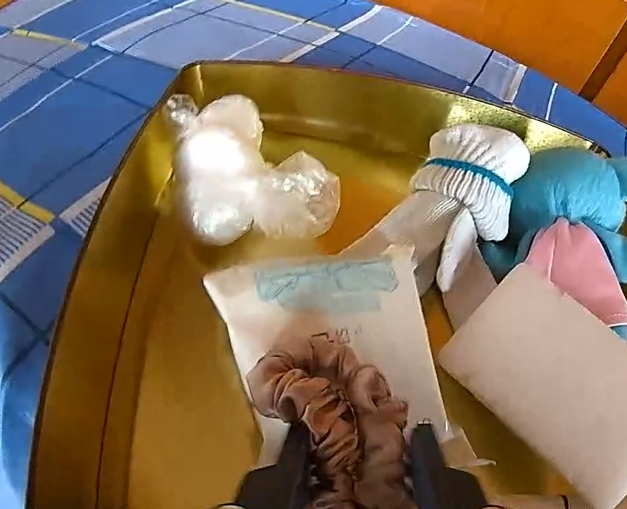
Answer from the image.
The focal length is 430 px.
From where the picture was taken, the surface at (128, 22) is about 0.349 m away.
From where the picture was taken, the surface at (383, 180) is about 0.239 m away.
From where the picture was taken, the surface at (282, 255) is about 0.188 m away.
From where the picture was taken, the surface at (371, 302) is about 0.148 m away.
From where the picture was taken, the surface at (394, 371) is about 0.141 m away.
